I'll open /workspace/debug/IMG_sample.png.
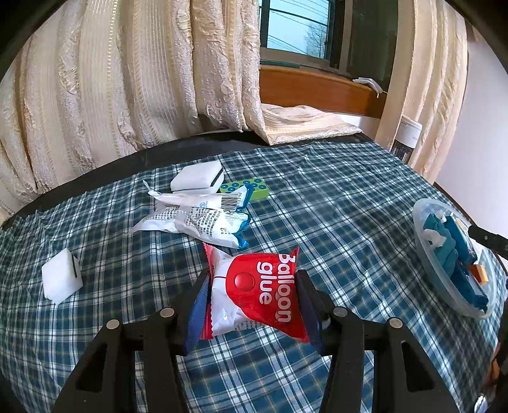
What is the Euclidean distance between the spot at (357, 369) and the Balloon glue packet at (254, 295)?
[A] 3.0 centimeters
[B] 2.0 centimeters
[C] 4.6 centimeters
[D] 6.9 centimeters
D
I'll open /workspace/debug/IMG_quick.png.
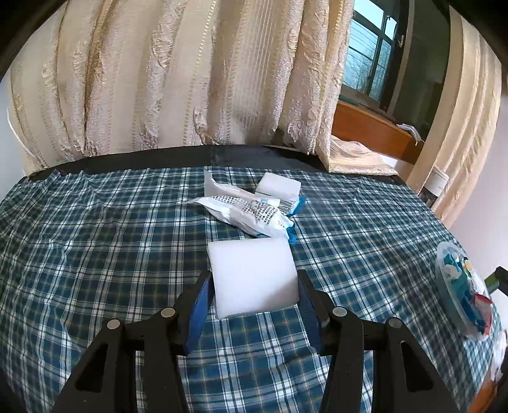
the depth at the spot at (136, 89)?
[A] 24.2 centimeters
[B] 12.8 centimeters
A
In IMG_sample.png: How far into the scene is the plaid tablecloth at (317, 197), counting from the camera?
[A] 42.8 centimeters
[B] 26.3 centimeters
B
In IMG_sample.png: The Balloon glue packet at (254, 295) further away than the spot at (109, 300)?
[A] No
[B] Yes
A
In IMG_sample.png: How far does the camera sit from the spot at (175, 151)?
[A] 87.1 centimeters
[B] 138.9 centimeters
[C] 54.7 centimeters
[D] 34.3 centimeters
D
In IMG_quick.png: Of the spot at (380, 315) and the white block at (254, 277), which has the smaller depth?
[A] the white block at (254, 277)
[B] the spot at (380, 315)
A
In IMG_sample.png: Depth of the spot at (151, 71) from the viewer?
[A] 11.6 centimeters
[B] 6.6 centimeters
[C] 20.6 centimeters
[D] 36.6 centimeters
C
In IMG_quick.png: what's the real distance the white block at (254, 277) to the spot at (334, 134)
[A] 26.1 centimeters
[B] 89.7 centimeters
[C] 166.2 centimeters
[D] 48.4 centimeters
D
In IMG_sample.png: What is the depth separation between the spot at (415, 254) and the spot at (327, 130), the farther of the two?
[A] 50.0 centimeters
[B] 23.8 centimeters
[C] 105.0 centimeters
B
